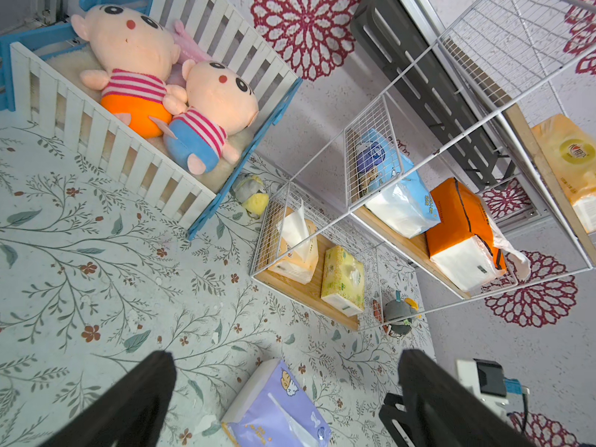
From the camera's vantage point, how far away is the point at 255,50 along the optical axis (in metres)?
0.46

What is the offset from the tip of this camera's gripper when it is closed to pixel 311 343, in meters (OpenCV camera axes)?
(0.027, 0.171, 0.398)

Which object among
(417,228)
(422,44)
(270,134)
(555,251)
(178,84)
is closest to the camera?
(417,228)

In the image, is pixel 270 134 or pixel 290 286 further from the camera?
pixel 270 134

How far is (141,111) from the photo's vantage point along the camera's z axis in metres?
0.34

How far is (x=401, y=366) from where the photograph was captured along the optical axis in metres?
0.10

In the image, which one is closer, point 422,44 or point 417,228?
point 417,228

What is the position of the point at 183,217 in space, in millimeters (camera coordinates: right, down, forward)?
(-187, -9, 403)

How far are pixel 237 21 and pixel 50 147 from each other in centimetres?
34.9

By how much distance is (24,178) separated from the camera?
30.9 cm

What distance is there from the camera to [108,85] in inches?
13.21

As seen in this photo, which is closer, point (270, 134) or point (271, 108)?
point (271, 108)

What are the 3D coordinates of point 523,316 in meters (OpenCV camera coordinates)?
(0.633, 0.244, 0.718)

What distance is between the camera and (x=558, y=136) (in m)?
0.34

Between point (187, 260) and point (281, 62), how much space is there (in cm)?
37.4

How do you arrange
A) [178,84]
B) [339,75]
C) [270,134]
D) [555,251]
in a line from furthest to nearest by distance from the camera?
[555,251] > [270,134] > [339,75] > [178,84]

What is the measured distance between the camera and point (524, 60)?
0.48 m

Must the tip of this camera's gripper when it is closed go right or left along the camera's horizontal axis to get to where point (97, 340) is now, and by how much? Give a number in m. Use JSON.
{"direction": "left", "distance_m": 0.235}

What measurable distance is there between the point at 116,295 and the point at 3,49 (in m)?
0.29

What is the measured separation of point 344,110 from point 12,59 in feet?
1.79

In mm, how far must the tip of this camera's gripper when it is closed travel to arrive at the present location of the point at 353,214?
246

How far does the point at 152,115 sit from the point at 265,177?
299 mm

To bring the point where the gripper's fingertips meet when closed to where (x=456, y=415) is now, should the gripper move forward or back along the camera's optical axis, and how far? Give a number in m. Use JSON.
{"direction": "back", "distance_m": 0.026}

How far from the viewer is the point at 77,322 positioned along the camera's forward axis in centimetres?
28.6

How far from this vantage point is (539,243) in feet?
2.48

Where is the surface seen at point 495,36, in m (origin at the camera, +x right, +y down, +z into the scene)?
(0.358, -0.318, 0.459)

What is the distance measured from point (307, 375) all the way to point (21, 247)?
0.44 meters
